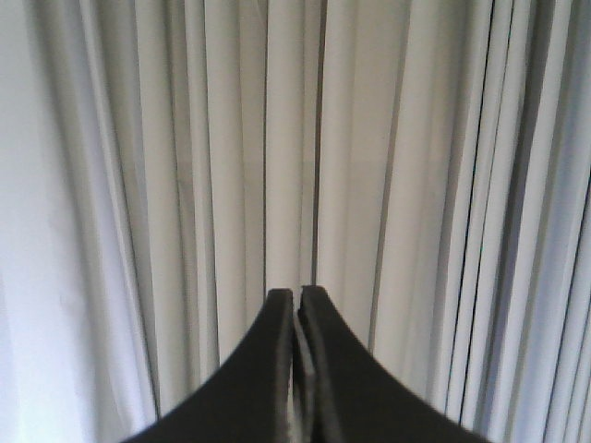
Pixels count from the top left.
The surface at [560, 358] lies at roughly 1048 mm from the camera.
The surface at [345, 407] has a depth from the camera of 65 mm.
The surface at [398, 284] is at a depth of 968 mm.
The z-distance from the camera to the surface at [113, 132] is 891 mm.
The surface at [379, 318] is at a depth of 1013 mm.
The picture puts the surface at [124, 36] at a depth of 871 mm.
Looking through the camera, the surface at [51, 104] is about 826 mm away.
